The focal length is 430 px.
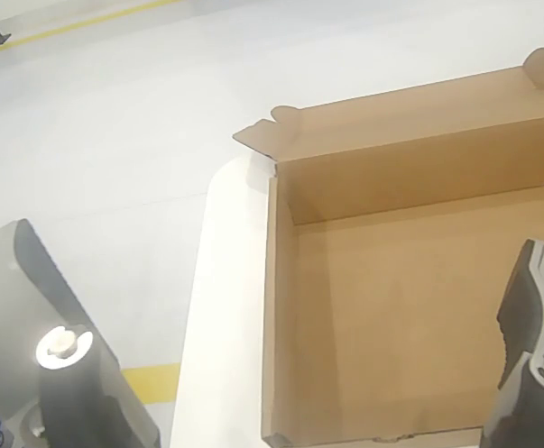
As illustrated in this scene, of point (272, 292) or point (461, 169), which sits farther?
point (461, 169)

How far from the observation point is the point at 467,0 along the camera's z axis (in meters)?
1.942

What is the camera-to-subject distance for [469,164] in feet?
1.205

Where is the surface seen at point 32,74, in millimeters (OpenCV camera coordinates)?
(-1464, -914, 2717)

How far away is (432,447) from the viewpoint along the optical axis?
25.3 cm

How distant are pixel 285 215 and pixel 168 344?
998 millimetres

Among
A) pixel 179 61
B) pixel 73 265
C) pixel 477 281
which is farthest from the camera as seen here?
pixel 179 61

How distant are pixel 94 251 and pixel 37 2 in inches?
95.64

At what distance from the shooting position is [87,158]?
1.973m

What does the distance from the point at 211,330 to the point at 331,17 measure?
2.177m

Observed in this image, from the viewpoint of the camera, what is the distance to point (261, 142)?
423 millimetres

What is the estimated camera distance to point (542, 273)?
0.323 ft

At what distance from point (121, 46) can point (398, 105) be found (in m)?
2.532

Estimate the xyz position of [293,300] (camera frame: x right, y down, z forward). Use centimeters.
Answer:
(1.8, 6.3, 35.4)

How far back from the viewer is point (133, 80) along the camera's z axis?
231.5 cm

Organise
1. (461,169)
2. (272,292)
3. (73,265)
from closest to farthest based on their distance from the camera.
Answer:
(272,292) < (461,169) < (73,265)

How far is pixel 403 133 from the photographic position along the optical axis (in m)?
0.381

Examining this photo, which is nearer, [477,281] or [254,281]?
[477,281]

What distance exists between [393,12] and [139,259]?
1649 millimetres

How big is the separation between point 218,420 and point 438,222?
9.72 inches

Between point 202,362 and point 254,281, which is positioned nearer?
point 202,362

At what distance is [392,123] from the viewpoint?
0.444 metres

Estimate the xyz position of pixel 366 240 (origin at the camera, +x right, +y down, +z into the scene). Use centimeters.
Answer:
(8.7, 1.5, 38.9)
